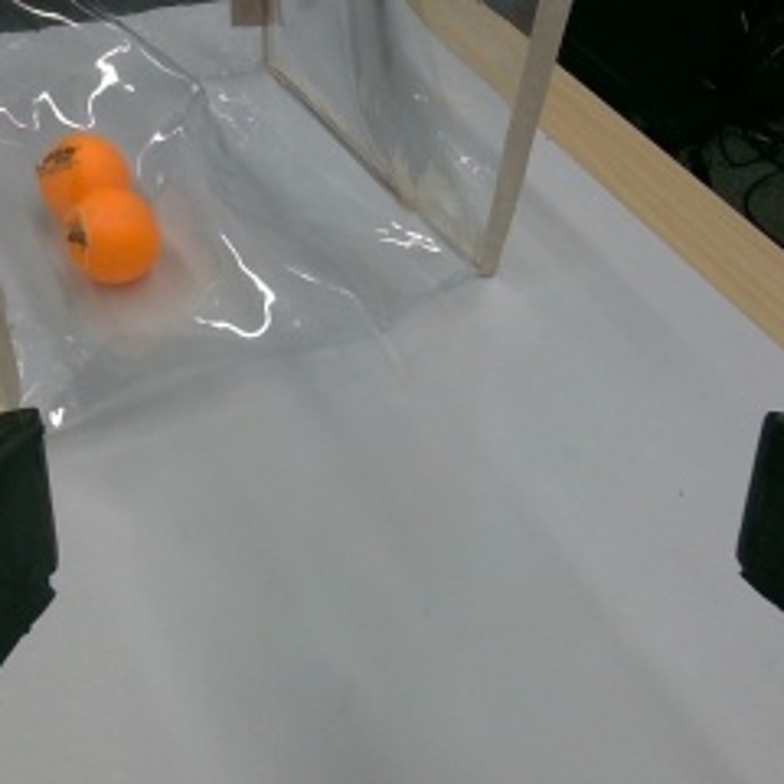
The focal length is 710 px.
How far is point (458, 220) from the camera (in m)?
0.372
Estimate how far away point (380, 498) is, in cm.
27.5
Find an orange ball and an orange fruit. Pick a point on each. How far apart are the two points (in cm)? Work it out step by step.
Orange ball: at (112, 227), depth ≈ 29.9 cm
Orange fruit: at (83, 168), depth ≈ 31.1 cm
Offset in the image plane ≈ 3.3 cm
Depth offset = 31.1 − 29.9 = 1.2 cm
Straight-line distance = √(offset in the image plane² + depth offset²) = √(3.3² + 1.2²) = 3.5 cm
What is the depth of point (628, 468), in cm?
29.7
